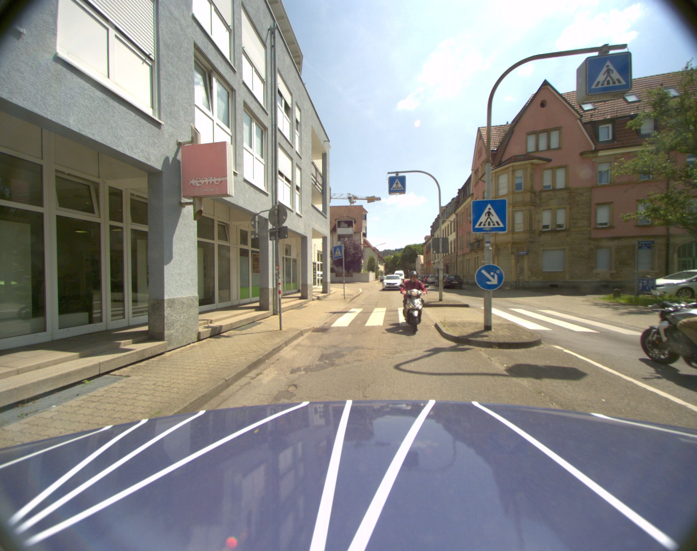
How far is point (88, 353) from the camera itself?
400cm

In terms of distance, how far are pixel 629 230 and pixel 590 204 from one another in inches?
128

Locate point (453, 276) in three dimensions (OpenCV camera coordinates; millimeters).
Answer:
(10273, -141, 24177)

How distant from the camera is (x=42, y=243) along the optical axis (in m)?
4.09

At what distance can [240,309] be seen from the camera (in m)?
8.98

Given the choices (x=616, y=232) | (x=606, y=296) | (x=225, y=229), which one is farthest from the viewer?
(x=616, y=232)

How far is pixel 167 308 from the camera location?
4.60 metres

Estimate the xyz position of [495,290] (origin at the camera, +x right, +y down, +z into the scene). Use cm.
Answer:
(1036, 84, 1745)

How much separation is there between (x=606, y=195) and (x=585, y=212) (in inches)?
72.4

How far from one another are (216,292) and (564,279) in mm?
24994

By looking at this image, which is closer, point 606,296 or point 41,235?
point 41,235

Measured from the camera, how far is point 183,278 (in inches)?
197

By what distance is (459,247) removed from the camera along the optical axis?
1388 inches

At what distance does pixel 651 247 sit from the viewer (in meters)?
18.4

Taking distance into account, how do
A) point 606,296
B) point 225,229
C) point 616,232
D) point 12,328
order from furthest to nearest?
point 616,232, point 606,296, point 225,229, point 12,328

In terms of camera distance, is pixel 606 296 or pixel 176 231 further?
pixel 606 296

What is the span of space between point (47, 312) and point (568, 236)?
28.5 m

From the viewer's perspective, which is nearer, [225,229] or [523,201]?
[225,229]

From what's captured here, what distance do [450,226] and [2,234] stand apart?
1739 inches

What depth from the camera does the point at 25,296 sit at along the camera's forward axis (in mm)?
4251

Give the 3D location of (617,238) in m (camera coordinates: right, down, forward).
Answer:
(20.67, -3.06, 18.94)

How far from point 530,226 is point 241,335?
924 inches

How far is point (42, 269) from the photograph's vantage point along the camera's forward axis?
4.11 meters
